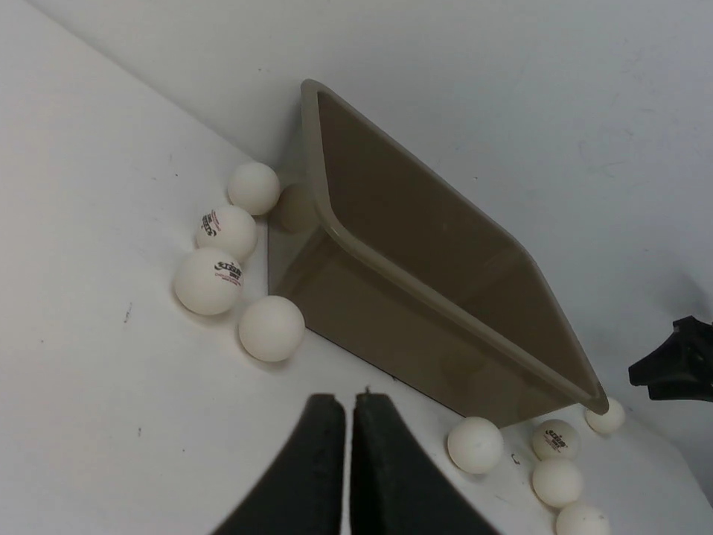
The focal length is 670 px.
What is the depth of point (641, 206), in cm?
67.3
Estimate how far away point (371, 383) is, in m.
0.50
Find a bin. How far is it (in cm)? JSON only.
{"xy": [412, 282], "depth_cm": 42.6}
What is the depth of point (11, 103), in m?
0.41
